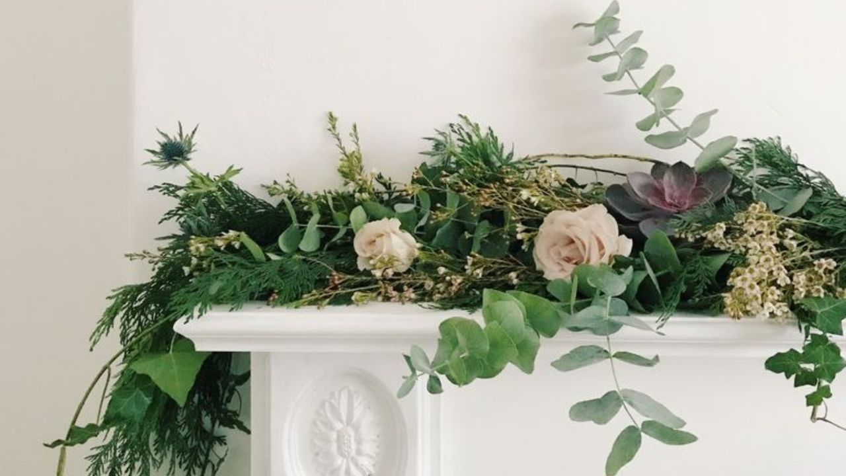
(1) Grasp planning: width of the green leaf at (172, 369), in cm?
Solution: approximately 7.0 centimetres
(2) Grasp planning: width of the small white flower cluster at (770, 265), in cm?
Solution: approximately 8.4 centimetres
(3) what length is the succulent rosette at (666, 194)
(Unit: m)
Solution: approximately 0.105 metres
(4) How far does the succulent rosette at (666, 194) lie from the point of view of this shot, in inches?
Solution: approximately 37.3 inches
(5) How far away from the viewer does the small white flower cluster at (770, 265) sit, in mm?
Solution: approximately 879 millimetres
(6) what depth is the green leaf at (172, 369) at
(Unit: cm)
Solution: approximately 95.2 centimetres
